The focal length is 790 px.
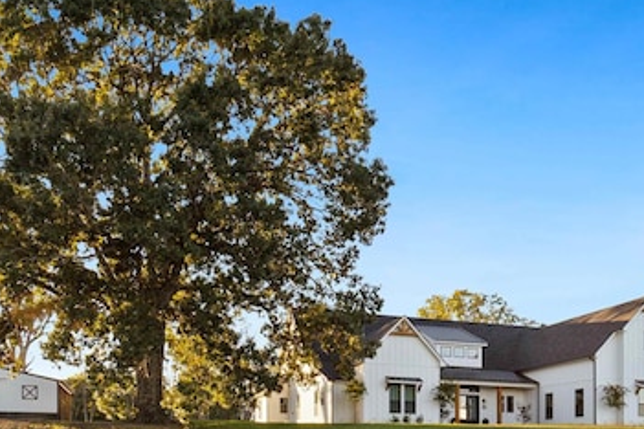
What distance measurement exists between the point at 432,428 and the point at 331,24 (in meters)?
13.3

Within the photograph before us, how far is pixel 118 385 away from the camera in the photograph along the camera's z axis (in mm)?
23386

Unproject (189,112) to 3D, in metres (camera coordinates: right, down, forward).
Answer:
(-3.52, -2.70, 21.79)

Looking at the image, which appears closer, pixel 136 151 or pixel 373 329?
pixel 136 151

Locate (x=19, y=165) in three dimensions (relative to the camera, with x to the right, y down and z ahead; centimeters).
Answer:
(-774, -121, 2099)

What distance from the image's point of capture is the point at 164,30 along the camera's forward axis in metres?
23.8

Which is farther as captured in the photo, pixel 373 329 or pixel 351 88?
pixel 373 329

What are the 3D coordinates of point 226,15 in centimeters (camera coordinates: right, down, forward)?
(-275, -575, 2386)

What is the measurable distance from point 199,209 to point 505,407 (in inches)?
992

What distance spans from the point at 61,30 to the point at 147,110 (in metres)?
3.43

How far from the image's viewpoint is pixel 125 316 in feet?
70.1

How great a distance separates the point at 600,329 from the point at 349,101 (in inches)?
870

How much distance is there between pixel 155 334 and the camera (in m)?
21.7

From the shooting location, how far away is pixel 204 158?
2263 cm

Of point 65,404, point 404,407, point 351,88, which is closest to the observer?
point 351,88

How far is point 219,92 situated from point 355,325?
8.33 m

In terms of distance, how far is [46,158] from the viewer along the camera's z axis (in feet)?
68.4

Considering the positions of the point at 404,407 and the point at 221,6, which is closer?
the point at 221,6

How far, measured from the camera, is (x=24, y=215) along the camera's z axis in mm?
20789

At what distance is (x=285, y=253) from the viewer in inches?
934

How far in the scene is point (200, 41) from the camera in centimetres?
2481

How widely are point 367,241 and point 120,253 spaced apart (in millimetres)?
7754

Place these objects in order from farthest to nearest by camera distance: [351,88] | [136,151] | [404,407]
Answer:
[404,407], [351,88], [136,151]
